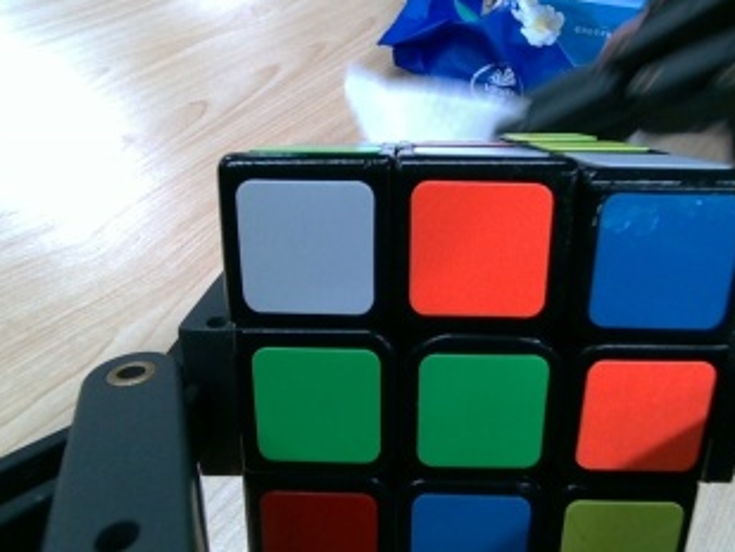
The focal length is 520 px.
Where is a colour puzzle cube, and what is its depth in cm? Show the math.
Position in the image: (481, 289)
Edges: (231, 343), (729, 343)
Apparent span = 729 − 231 = 498 px
Real span ≈ 6.6 cm
Depth = focal length × real span / apparent span = 520 × 6.6 / 498 = 6.9 cm
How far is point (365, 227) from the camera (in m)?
0.07
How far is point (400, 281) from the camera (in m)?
0.07
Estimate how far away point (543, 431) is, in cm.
7.0
